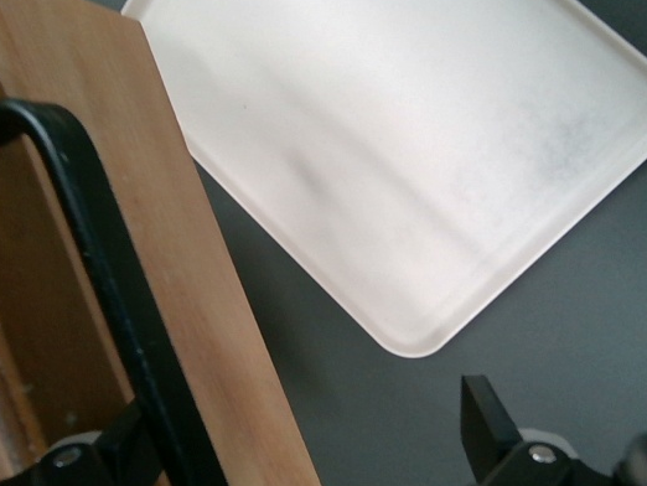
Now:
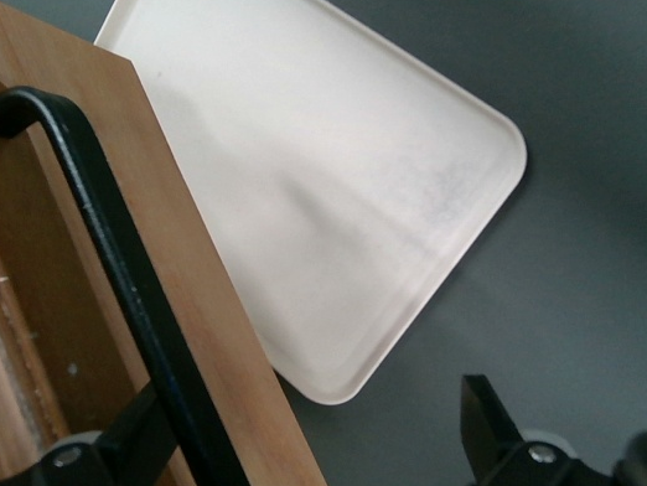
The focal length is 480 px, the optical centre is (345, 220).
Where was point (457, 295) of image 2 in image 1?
[564, 260]
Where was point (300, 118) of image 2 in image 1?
[409, 45]
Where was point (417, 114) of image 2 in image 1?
[549, 54]
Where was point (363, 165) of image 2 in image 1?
[477, 107]
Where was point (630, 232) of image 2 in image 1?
out of view
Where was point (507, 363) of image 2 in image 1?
[607, 336]
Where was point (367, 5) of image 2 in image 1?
out of view
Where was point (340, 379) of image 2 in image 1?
[418, 333]
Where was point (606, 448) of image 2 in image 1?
out of view
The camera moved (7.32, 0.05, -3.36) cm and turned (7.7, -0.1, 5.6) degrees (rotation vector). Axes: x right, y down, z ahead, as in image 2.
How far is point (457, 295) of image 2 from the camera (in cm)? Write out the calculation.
Match in image 1: (564, 260)
Lens distortion: small
Corrected for the turn = (564, 260) rotated by (-7.7, 0.1, -5.6) degrees = (575, 304)
Shift in x = 575 - 457 = 118 px
Pixels from centre = 575 - 345 = 230 px
Depth = (focal length * move right - pixels from centre * move ahead) / shift = (480 * 7.32 - 230 * (-3.36)) / 118 = (3513.6 - (-772.8)) / 118 = 4286.4 / 118 = 36.3 cm
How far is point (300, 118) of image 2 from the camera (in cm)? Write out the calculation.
Match in image 1: (409, 45)
Lens distortion: small
Corrected for the turn = (409, 45) rotated by (-7.7, 0.1, -5.6) degrees = (394, 110)
Shift in x = 394 - 300 = 94 px
Pixels from centre = 394 - 345 = 49 px
Depth = (focal length * move right - pixels from centre * move ahead) / shift = (480 * 7.32 - 49 * (-3.36)) / 94 = (3513.6 - (-164.64)) / 94 = 3678.24 / 94 = 39.1 cm
